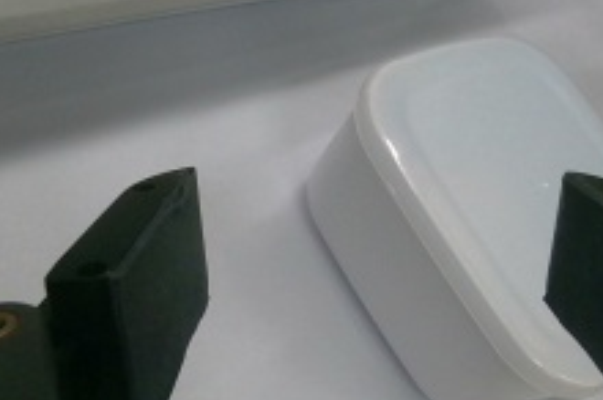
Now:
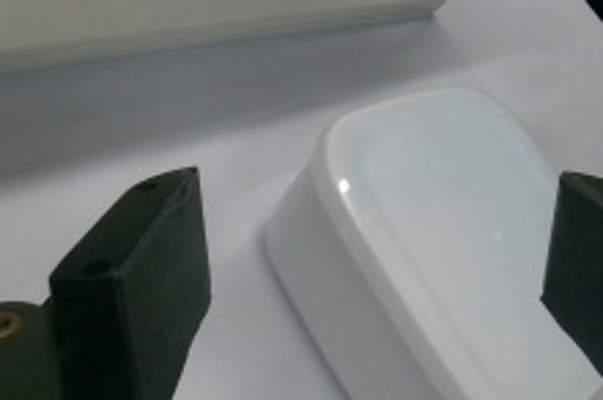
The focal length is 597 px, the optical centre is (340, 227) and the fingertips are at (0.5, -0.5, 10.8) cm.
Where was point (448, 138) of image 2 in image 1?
[493, 87]
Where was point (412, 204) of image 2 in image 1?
[459, 157]
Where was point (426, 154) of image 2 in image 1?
[471, 106]
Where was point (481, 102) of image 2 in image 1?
[524, 52]
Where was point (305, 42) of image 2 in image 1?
[340, 2]
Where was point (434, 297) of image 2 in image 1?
[485, 249]
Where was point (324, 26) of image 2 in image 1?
out of view
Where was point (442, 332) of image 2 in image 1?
[494, 284]
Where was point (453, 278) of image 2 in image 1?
[504, 230]
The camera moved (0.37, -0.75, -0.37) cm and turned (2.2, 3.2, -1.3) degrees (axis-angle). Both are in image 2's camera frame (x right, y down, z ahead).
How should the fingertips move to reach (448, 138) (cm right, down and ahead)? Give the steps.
Match in image 1: (493, 87)
Lens distortion: small
Corrected for the turn = (493, 87) rotated by (-2.2, -3.2, 1.3) degrees = (460, 116)
Shift in y = 116 - 138 = -22 px
Pixels from centre = 116 - 227 = -111 px
Depth = (focal length · move down - pixels from centre · move ahead) / shift = (597 · (-0.75) - (-111) · (-0.37)) / (-22) = (-447.75 - 41.07) / (-22) = -488.82 / (-22) = 22.2 cm
Right of the camera = (x - centre x) · depth / focal length = (448 - 340) · 22.2 / 597 = 4.0 cm
Down from the camera = (y - centre y) · depth / focal length = (138 - 227) · 22.2 / 597 = -3.3 cm
From the fingertips = (right, down, depth) - fingertips = (4.0, -3.3, 22.2) - (0.5, -0.5, 10.8) = (3.5, -2.8, 11.4) cm
If I closed now, would that point be between the fingertips? no
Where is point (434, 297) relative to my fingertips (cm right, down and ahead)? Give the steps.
Match in image 1: (485, 249)
Lens distortion: small
Corrected for the turn = (485, 249) rotated by (-2.2, -3.2, 1.3) degrees = (450, 274)
Shift in y = 274 - 297 = -23 px
Pixels from centre = 274 - 227 = 47 px
Depth = (focal length · move down - pixels from centre · move ahead) / shift = (597 · (-0.75) - 47 · (-0.37)) / (-23) = (-447.75 - (-17.39)) / (-23) = -430.36 / (-23) = 18.7 cm
Right of the camera = (x - centre x) · depth / focal length = (434 - 340) · 18.7 / 597 = 2.9 cm
Down from the camera = (y - centre y) · depth / focal length = (297 - 227) · 18.7 / 597 = 2.2 cm
From the fingertips = (right, down, depth) - fingertips = (2.9, 2.2, 18.7) - (0.5, -0.5, 10.8) = (2.4, 2.7, 7.9) cm
If I closed now, would that point be between the fingertips? no
